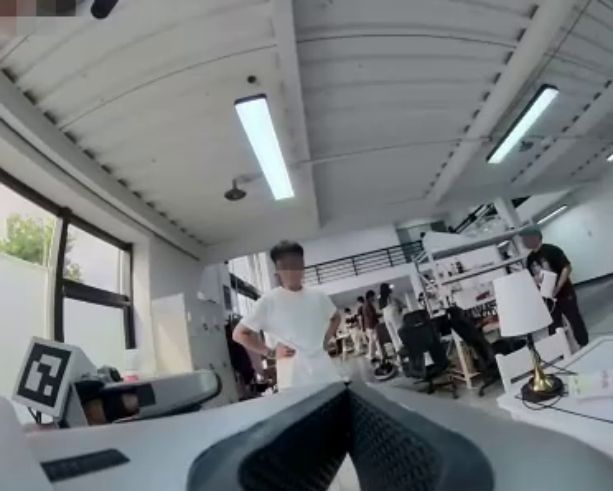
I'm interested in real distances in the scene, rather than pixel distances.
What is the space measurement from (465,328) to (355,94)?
2.488 meters

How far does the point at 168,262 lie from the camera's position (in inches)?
119.84

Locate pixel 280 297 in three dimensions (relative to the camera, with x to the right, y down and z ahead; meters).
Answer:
(-0.151, 0.299, 1.430)

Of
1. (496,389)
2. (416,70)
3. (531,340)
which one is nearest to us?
(531,340)

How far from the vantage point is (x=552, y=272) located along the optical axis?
69.90 inches

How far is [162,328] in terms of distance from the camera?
235.6 centimetres

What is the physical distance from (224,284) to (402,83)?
422.1 cm

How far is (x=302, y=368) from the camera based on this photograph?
1.290 m

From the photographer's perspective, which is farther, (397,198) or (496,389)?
(397,198)

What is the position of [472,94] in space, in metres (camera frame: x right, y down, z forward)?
(1.535, -1.505, 1.884)

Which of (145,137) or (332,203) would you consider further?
(332,203)

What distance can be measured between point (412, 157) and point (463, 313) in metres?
1.922

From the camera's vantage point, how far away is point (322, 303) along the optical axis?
1.464 meters

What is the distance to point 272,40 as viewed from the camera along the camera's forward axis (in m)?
1.361

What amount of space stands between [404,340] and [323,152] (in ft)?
7.532

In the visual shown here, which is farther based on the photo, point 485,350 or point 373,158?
point 373,158

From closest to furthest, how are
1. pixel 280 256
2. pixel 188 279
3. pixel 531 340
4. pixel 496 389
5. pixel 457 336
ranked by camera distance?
1. pixel 531 340
2. pixel 280 256
3. pixel 496 389
4. pixel 457 336
5. pixel 188 279

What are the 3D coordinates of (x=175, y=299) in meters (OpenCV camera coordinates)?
(-1.361, 0.532, 2.449)

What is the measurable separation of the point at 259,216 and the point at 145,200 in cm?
145.0

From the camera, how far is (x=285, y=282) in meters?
1.452

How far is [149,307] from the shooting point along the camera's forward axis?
8.021 feet

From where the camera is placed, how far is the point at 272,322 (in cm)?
139.9

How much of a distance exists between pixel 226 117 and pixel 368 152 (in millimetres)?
1464
